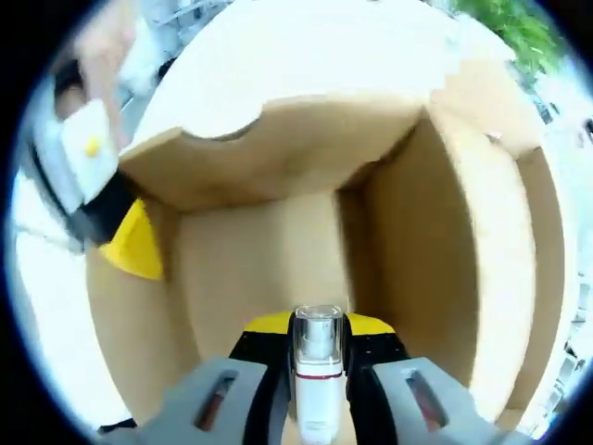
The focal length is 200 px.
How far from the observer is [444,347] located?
0.266 feet

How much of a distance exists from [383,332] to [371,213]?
8.9cm

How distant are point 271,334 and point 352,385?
0.044 meters

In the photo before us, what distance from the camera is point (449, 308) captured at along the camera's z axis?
0.081 meters

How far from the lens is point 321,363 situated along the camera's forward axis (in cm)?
8.7

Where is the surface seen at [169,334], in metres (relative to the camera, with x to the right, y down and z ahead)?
(-0.110, 0.083, 0.102)

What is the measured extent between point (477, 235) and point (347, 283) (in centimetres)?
9.2

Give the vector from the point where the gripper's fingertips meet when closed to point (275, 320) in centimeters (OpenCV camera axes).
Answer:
(-3.1, -0.5, -3.3)

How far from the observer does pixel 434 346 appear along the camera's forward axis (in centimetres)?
8.9

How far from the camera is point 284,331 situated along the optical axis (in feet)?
0.274

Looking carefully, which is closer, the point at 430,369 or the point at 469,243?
the point at 430,369

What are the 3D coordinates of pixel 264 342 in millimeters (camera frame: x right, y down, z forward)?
(-21, 51, 73)

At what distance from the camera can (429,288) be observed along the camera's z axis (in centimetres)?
9.7

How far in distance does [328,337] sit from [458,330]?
7.5 cm

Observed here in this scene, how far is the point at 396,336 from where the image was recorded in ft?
0.246

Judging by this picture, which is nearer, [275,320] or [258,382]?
[258,382]

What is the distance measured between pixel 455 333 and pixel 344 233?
103 mm

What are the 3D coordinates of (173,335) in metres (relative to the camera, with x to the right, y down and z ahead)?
(-0.107, 0.084, 0.104)

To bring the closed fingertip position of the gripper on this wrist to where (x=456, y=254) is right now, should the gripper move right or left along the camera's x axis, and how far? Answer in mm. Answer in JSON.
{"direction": "right", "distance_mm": 60}

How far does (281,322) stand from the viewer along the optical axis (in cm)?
9.2

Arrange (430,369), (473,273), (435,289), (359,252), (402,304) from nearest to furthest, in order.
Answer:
(430,369) → (473,273) → (435,289) → (402,304) → (359,252)

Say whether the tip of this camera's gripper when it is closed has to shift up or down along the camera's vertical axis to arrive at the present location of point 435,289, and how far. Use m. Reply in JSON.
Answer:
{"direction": "up", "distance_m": 0.019}

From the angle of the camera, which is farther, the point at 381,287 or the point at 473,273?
the point at 381,287

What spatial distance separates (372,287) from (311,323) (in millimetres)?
58

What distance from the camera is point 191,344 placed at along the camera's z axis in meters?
0.113

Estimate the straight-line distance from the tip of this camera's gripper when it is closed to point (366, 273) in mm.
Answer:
36

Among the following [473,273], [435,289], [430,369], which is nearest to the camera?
[430,369]
